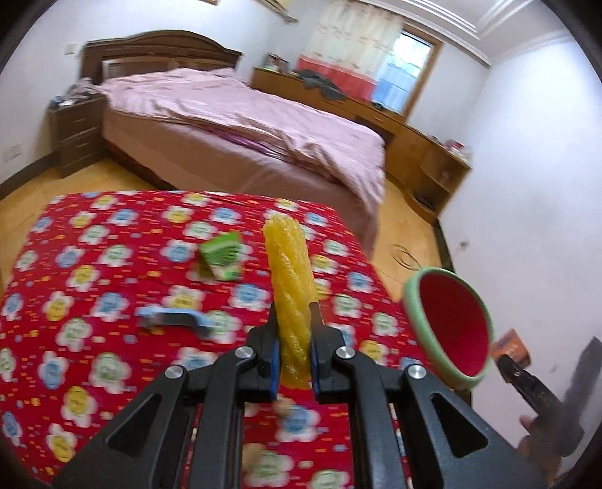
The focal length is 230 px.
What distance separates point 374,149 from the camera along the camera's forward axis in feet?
4.729

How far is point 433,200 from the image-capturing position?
7.733 ft

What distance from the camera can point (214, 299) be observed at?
23.3 cm

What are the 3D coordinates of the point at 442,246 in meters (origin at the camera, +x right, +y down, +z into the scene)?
(1.327, -0.022, 1.841)

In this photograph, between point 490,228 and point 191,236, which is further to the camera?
point 490,228

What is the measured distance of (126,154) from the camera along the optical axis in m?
1.103

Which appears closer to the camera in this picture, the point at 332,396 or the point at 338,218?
the point at 332,396

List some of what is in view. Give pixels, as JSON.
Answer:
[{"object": "yellow foam net sleeve", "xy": [291, 278]}]

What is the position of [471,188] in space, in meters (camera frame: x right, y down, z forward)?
(1.634, -0.574, 1.684)

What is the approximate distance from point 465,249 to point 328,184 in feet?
4.411

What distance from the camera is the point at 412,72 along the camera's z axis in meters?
2.351

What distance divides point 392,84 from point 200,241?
3.707 metres

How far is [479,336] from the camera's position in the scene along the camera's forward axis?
34.6 cm

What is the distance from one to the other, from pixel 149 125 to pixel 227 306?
4.016ft

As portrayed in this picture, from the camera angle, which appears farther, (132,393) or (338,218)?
(338,218)

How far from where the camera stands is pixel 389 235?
1.724 metres

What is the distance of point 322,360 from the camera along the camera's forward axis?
0.070 metres

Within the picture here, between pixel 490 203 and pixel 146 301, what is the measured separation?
2.002m
